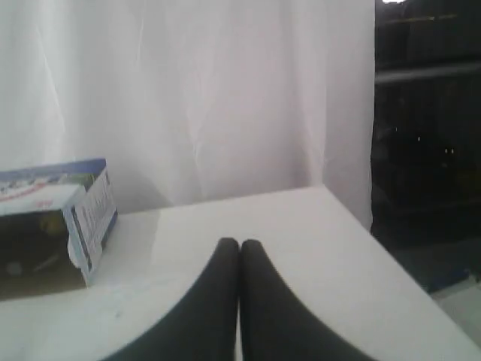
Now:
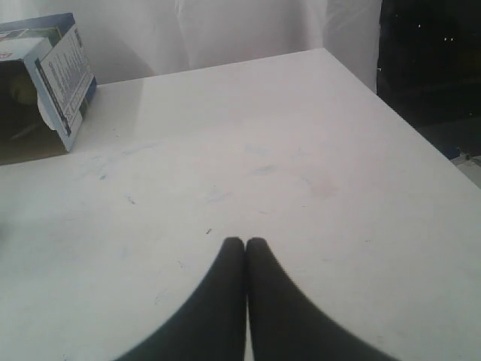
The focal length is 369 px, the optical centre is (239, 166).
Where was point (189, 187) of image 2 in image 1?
hidden
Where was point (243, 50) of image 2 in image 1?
[251, 184]
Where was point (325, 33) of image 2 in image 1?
[323, 171]
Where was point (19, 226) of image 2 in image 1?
out of view
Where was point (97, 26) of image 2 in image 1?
[124, 165]
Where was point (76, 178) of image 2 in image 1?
[92, 317]
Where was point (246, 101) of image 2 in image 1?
[251, 237]
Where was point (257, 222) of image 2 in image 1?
out of view
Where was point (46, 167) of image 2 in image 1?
[66, 303]
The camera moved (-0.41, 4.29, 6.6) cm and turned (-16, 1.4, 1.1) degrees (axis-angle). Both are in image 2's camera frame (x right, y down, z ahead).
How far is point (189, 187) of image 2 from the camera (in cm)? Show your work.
Same point in image 1: hidden, so can't triangulate
Depth by eye ≈ 40.6 cm
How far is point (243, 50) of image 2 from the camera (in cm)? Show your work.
Same point in image 1: (251, 184)
Lens distortion: small
Corrected for the turn = (251, 184) rotated by (16, -1.4, -1.1) degrees = (241, 79)
Shift in y = 79 - 50 = 29 px
Pixels from centre = 79 - 166 = -87 px
Depth = (focal length · move down - pixels from centre · move ahead) / shift = (369 · 4.29 - (-87) · 6.6) / 29 = (1583.01 - (-574.2)) / 29 = 2157.21 / 29 = 74.4 cm
